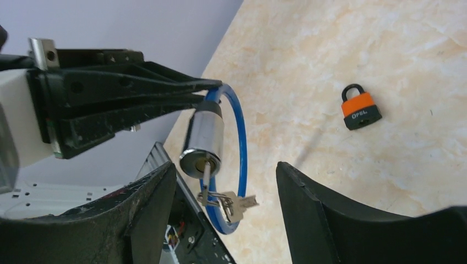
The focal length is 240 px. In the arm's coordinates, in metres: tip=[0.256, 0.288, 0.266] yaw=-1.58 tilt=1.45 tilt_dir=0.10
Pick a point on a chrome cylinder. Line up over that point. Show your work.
Chrome cylinder: pixel (202, 144)
Going straight down, the gripper lands at: (227, 166)
Offset right in the picture ≈ 0.003 m
Offset up in the picture ≈ 0.005 m
Picture right, in the arm's axes = (cos(yaw), sin(yaw)) = (cos(-1.58), sin(-1.58)) = (-0.009, -1.000)
Picture up, in the arm's axes = (-sin(yaw), cos(yaw)) = (1.000, -0.009)
Move = offset right × picture right + offset up × picture up = 0.003 × (-0.009, -1.000) + 0.005 × (1.000, -0.009) = (0.005, -0.003) m
Goal = tip + move = (0.256, 0.288) + (0.005, -0.003) = (0.261, 0.285) m
Distance to move = √(0.005² + (-0.003)²) = 0.006 m
Lined up already (within 0.02 m)? 0.006 < 0.02, so yes
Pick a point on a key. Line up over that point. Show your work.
Key: pixel (207, 173)
Going straight down, the gripper lands at: (227, 166)
Offset right in the picture ≈ 0.001 m
Offset up in the picture ≈ -0.009 m
Picture right, in the arm's axes = (cos(yaw), sin(yaw)) = (cos(-1.58), sin(-1.58)) = (-0.009, -1.000)
Picture up, in the arm's axes = (-sin(yaw), cos(yaw)) = (1.000, -0.009)
Move = offset right × picture right + offset up × picture up = 0.001 × (-0.009, -1.000) + (-0.009) × (1.000, -0.009) = (-0.009, -0.001) m
Goal = tip + move = (0.256, 0.288) + (-0.009, -0.001) = (0.247, 0.287) m
Distance to move = √((-0.009)² + (-0.001)²) = 0.009 m
Lined up already (within 0.02 m)? 0.009 < 0.02, so yes
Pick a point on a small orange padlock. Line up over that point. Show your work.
Small orange padlock: pixel (360, 108)
Going straight down, the gripper lands at: (227, 166)
Offset right in the picture ≈ 0.046 m
Offset up in the picture ≈ 0.143 m
Picture right, in the arm's axes = (cos(yaw), sin(yaw)) = (cos(-1.58), sin(-1.58)) = (-0.009, -1.000)
Picture up, in the arm's axes = (-sin(yaw), cos(yaw)) = (1.000, -0.009)
Move = offset right × picture right + offset up × picture up = 0.046 × (-0.009, -1.000) + 0.143 × (1.000, -0.009) = (0.143, -0.047) m
Goal = tip + move = (0.256, 0.288) + (0.143, -0.047) = (0.399, 0.241) m
Distance to move = √(0.143² + (-0.047)²) = 0.151 m
Lined up already (within 0.02 m)? 0.151 ≥ 0.02, so no
